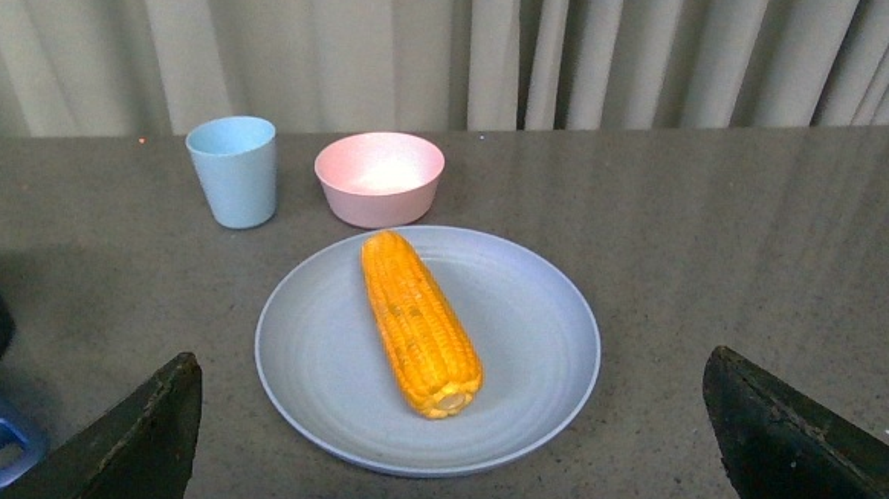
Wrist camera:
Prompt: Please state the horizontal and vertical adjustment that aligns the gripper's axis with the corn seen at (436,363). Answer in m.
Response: right: 0.012 m; down: 0.173 m

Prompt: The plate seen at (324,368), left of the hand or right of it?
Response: left

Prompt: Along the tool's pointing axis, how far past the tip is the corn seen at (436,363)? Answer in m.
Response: approximately 0.189 m

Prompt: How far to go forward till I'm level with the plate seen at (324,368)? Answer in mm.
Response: approximately 225 mm

